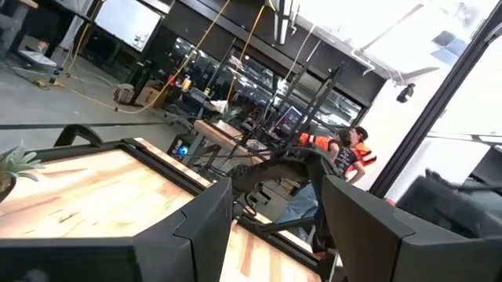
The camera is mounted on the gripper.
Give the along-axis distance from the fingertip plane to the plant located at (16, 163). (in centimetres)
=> 20 cm ahead.
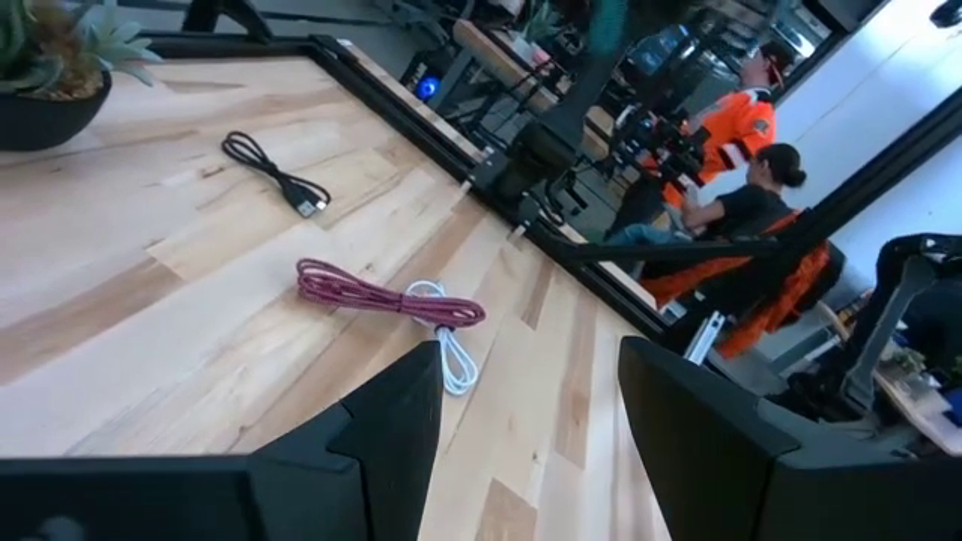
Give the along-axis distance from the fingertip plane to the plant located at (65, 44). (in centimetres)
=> 21 cm ahead.
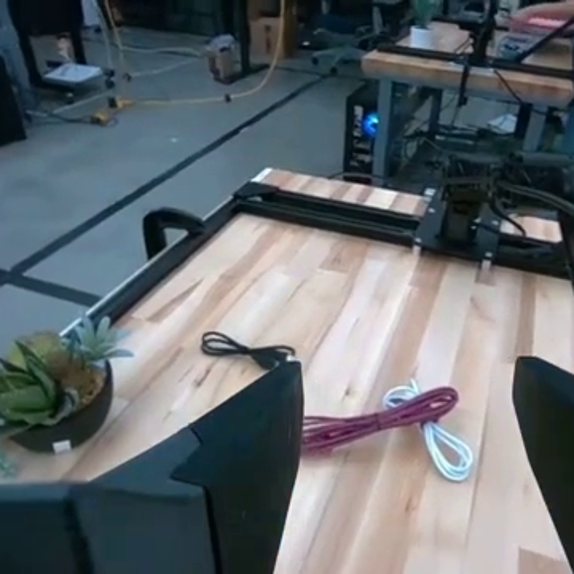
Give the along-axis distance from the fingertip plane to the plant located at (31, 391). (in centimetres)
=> 26 cm ahead.
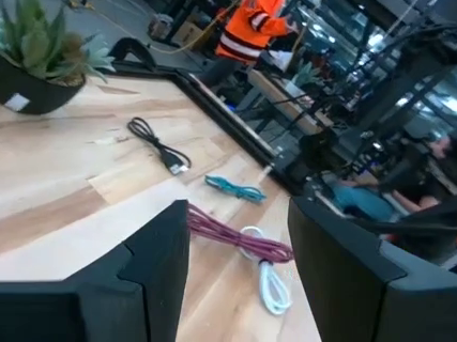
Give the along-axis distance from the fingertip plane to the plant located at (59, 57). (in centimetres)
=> 25 cm ahead.
